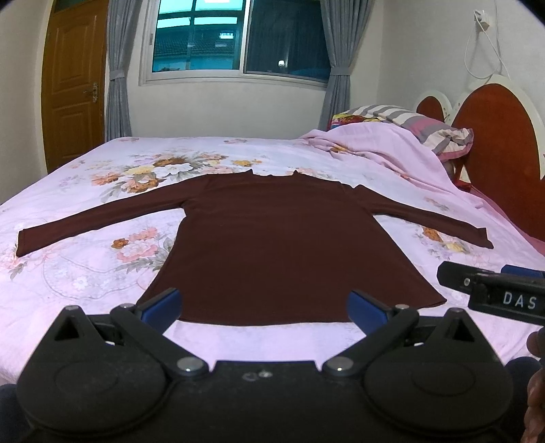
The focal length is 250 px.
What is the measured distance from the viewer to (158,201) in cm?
51.2

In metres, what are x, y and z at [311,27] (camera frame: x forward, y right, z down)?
(1.622, 0.385, -1.757)

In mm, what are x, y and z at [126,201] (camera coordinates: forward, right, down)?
(515, -323, -68)

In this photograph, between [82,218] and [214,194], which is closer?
[82,218]

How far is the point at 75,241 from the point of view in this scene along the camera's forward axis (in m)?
0.357

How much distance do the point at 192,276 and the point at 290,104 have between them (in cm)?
196.7

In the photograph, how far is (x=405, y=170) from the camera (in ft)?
2.893

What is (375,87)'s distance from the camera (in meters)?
1.847

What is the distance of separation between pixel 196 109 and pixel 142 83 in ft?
1.804

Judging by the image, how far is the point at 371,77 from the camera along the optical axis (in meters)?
1.801

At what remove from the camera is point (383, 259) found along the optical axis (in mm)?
397

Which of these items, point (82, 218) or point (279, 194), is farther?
point (279, 194)

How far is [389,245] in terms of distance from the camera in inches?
17.18

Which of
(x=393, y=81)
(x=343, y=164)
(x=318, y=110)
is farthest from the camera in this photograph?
(x=318, y=110)

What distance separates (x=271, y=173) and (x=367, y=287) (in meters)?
0.525

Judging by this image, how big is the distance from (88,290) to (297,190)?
0.520 m

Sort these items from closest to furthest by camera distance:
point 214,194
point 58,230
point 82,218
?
point 58,230 → point 82,218 → point 214,194

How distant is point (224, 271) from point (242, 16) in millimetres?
2222

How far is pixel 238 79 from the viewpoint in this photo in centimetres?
177.9

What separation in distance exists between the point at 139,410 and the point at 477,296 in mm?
170

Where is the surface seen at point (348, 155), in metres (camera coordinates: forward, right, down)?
(1.012, 0.350, -0.324)

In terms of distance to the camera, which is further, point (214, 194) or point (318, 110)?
point (318, 110)

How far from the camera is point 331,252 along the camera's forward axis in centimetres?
40.4
